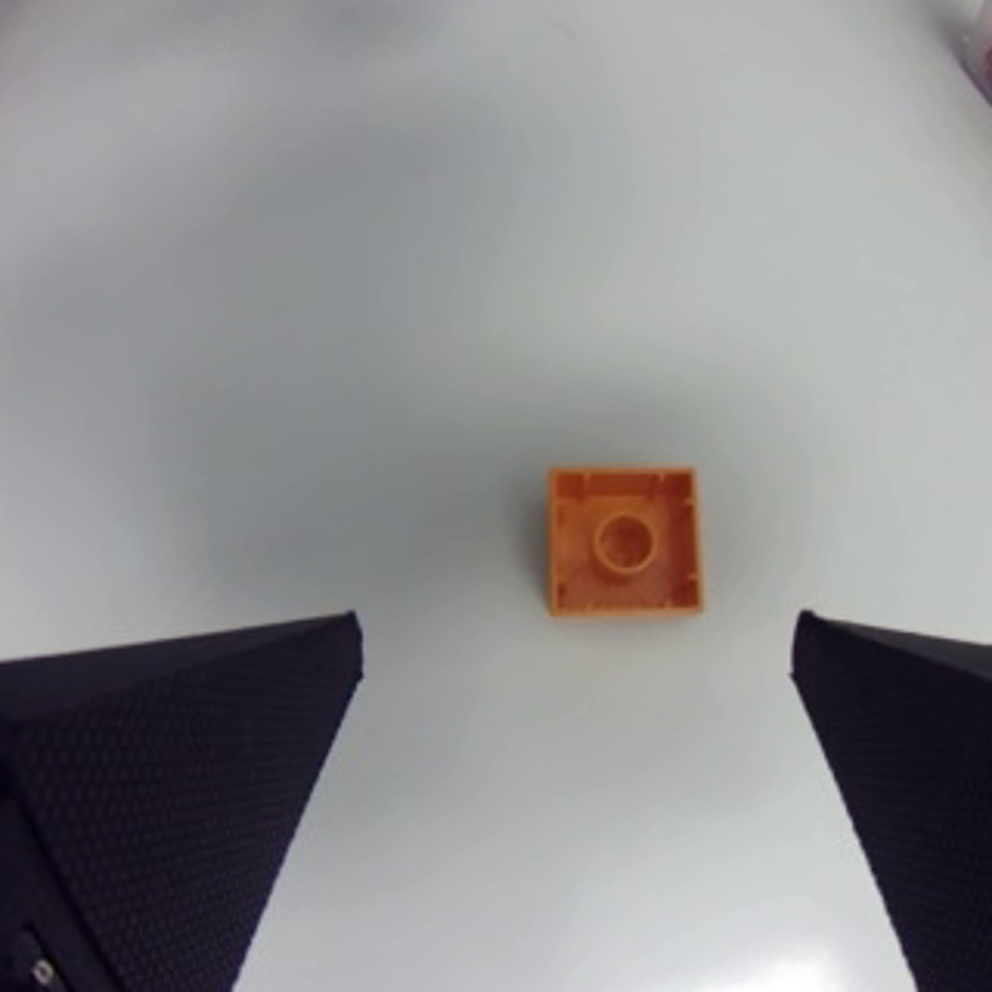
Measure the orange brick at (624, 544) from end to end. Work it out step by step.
True span ≈ 3.1 cm
Endpoints: (624, 469), (624, 615)
Span in pixels = 615 − 469 = 146 px
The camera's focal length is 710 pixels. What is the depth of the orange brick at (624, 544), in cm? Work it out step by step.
Distance from the camera = focal length × true span ÷ span in pixels = 710 × 3.1 ÷ 146 = 15.1 cm
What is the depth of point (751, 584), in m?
0.166
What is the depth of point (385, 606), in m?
0.162
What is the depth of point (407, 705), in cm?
15.4
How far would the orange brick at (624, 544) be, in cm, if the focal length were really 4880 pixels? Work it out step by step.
Distance from the camera = focal length × true span ÷ span in pixels = 4880 × 3.1 ÷ 146 = 103.6 cm
